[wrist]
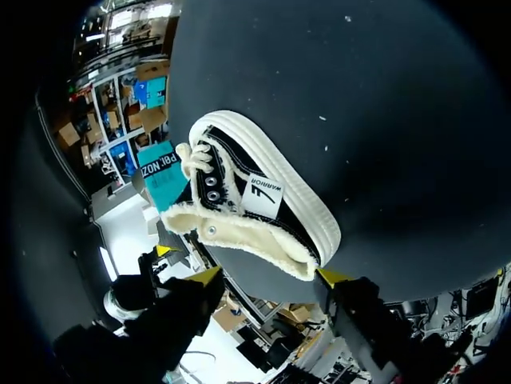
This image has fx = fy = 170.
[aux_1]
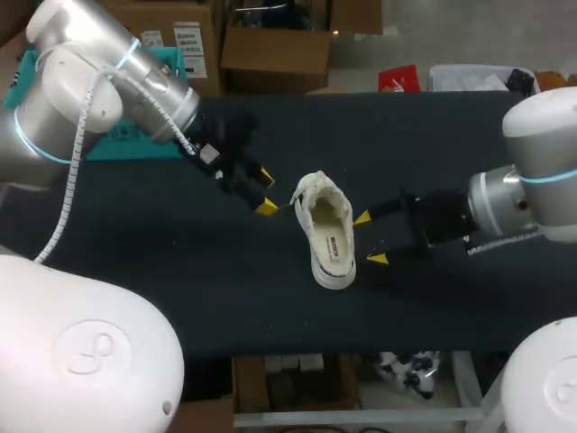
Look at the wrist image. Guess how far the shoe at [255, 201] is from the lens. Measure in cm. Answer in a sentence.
The distance from the camera to the shoe at [255, 201] is 15.0 centimetres.
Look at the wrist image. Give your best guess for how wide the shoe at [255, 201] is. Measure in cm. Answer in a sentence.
The shoe at [255, 201] measures 12.5 centimetres across.
